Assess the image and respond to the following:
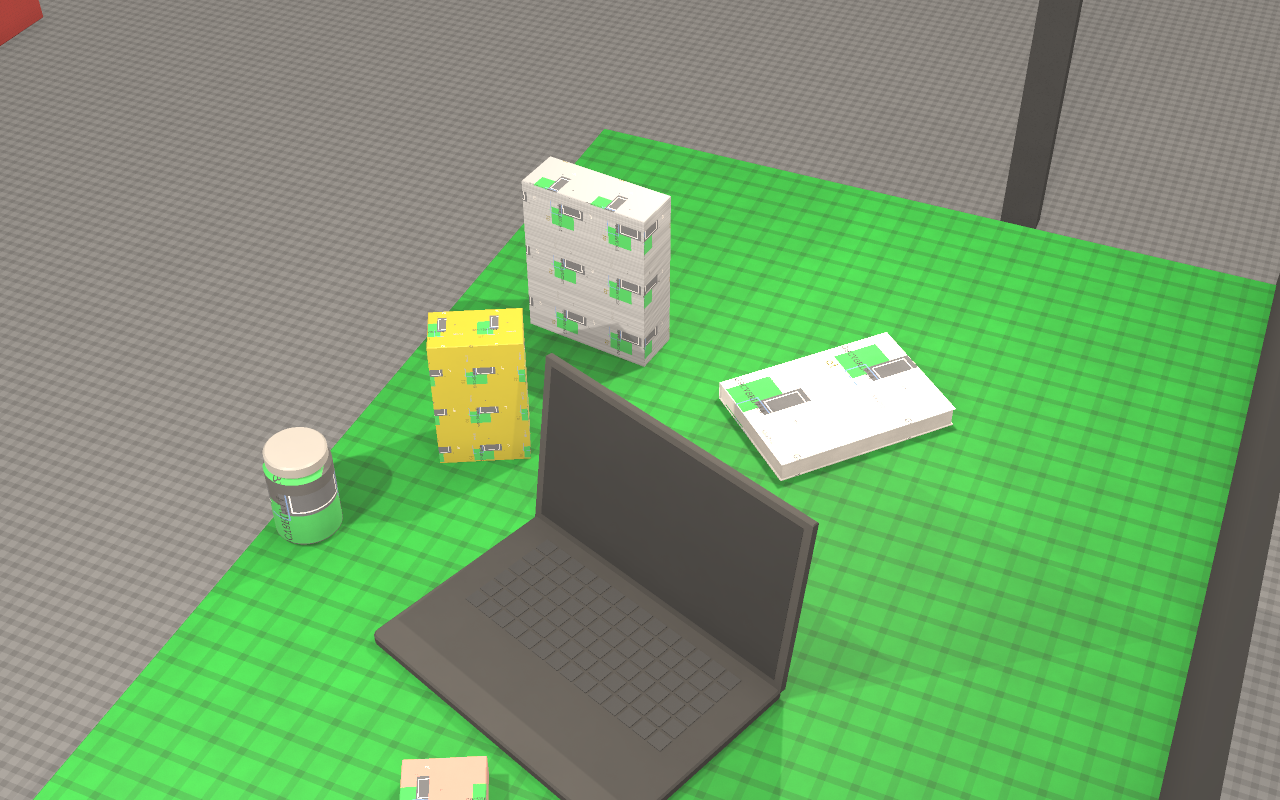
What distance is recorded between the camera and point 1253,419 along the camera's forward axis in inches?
63.87

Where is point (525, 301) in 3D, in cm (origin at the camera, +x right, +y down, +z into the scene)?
(-14.0, -12.0, 194.2)

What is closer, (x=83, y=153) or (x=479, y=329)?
(x=479, y=329)

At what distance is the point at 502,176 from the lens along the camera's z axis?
363.0cm

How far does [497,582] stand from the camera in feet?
5.190

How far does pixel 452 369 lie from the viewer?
1641 millimetres

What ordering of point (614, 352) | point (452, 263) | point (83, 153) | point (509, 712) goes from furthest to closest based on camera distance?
1. point (83, 153)
2. point (452, 263)
3. point (614, 352)
4. point (509, 712)

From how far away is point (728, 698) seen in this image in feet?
4.832

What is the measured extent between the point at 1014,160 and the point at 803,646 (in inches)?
81.93

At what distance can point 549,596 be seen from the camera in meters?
1.566

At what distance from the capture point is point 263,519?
9.234ft

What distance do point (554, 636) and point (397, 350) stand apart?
1716 mm

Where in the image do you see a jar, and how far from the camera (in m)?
(302,485), 1.576 m

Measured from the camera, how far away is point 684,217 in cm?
207.4

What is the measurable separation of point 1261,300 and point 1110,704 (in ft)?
2.261

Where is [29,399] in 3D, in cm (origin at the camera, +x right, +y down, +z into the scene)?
(-117.5, -0.1, 305.8)

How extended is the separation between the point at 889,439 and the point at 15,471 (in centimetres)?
183.7

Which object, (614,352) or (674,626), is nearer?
(674,626)

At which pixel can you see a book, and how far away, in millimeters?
[835,405], 1761 millimeters
